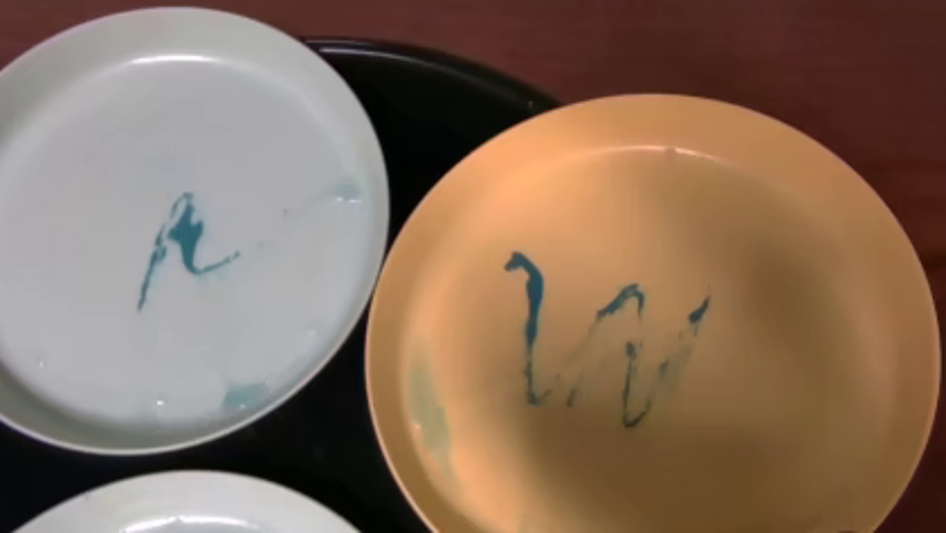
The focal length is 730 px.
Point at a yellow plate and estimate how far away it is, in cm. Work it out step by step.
Location: (652, 345)
Opposite edges: (367, 359), (938, 359)
Size in pixels = 938 - 367 = 571 px
Actual size ≈ 18.5 cm
Distance from the camera = focal length * actual size / size in pixels = 730 * 18.5 / 571 = 23.7 cm
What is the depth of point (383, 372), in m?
0.268
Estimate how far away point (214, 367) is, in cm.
28.4
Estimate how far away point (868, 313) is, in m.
0.239
